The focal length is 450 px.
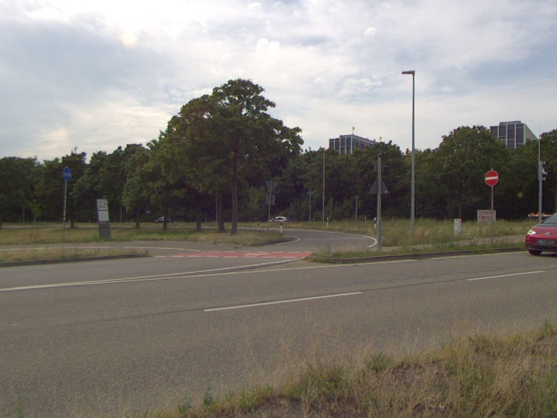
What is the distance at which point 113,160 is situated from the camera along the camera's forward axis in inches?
2898

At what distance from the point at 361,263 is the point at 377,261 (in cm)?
71

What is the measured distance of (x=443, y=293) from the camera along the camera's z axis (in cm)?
785

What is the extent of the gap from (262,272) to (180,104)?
73.3 ft

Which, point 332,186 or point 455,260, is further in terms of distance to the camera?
point 332,186

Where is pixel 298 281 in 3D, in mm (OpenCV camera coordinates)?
(411, 1416, 9229)

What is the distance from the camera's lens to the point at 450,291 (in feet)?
26.3

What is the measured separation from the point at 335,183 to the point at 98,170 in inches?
1536

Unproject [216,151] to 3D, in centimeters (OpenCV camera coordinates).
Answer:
(-415, -369, 2996)

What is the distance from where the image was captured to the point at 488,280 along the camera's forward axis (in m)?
9.28

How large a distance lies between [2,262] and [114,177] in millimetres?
60434

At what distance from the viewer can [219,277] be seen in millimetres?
9891

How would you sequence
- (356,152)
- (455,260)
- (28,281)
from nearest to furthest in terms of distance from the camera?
(28,281) → (455,260) → (356,152)

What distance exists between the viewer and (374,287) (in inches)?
331

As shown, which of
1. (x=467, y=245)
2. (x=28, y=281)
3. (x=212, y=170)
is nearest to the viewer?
(x=28, y=281)

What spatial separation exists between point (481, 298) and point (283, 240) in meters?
17.3

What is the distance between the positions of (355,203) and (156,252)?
5596 cm

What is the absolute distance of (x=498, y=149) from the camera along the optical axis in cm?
5798

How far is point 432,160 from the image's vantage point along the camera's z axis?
59.1m

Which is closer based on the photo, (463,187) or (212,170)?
(212,170)

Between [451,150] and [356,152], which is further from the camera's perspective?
[356,152]

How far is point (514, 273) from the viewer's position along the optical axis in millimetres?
10283

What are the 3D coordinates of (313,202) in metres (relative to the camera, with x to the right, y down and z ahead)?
(5.88, -1.12, 76.98)
